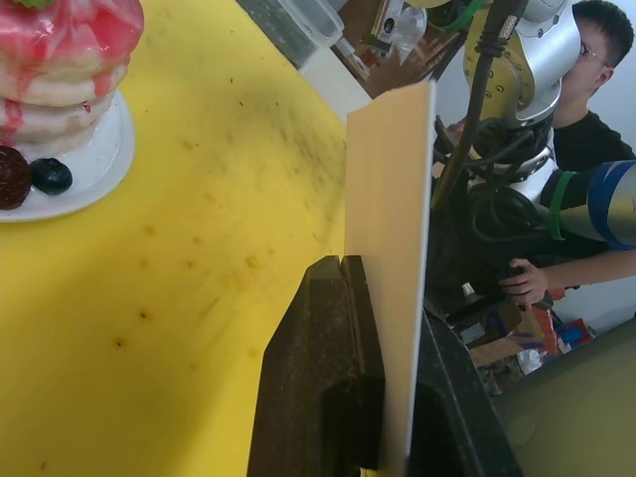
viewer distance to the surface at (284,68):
36.8cm
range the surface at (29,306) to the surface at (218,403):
7.0cm
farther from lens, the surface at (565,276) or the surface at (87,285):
the surface at (565,276)
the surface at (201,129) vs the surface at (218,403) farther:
the surface at (201,129)
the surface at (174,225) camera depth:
17.3cm
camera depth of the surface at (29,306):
11.7cm
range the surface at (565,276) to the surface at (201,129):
93.9cm
